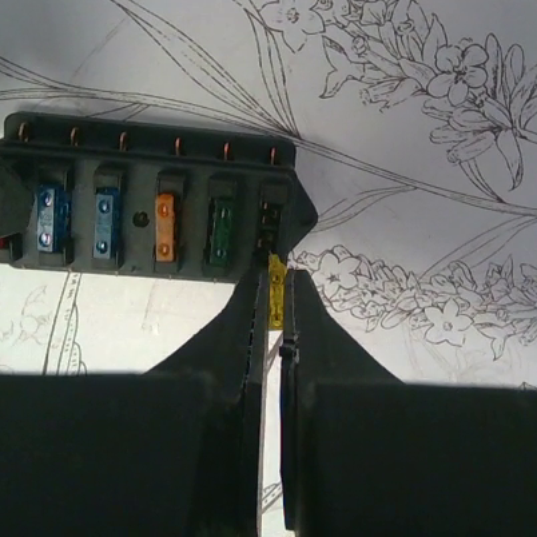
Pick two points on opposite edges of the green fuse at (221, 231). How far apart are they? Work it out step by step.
True size ≈ 2.0 cm
Opposite edges: (218, 266), (224, 200)
Size in the image = √((224 − 218)² + (266 − 200)²) = 66 px
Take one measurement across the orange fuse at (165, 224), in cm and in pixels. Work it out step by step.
True size ≈ 1.9 cm
Opposite edges: (165, 194), (165, 261)
Size in the image = 261 − 194 = 67 px
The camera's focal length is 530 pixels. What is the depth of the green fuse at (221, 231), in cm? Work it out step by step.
Distance = focal length × true size ÷ size in the image = 530 × 2.0 ÷ 66 = 16.1 cm
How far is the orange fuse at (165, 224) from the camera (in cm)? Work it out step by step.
Distance = focal length × true size ÷ size in the image = 530 × 1.9 ÷ 67 = 15.0 cm
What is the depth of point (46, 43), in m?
0.168
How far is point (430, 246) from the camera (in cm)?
19.9
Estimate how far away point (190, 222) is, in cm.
15.6
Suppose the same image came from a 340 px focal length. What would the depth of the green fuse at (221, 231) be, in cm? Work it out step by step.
Distance = focal length × true size ÷ size in the image = 340 × 2.0 ÷ 66 = 10.3 cm
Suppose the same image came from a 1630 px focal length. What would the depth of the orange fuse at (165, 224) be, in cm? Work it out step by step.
Distance = focal length × true size ÷ size in the image = 1630 × 1.9 ÷ 67 = 46.2 cm
